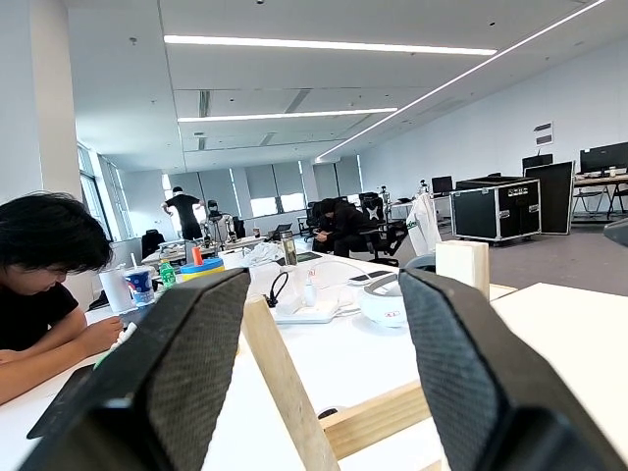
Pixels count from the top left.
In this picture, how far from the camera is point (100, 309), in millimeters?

Roughly 1194 mm.

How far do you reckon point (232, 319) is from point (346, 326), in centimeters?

Roughly 61.4 cm.

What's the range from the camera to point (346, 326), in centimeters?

Roughly 68.0 cm.

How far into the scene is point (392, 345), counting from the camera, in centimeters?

Roughly 55.6 cm.

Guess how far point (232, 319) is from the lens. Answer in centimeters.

Roughly 8.8 cm.

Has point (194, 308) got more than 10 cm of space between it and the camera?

No.

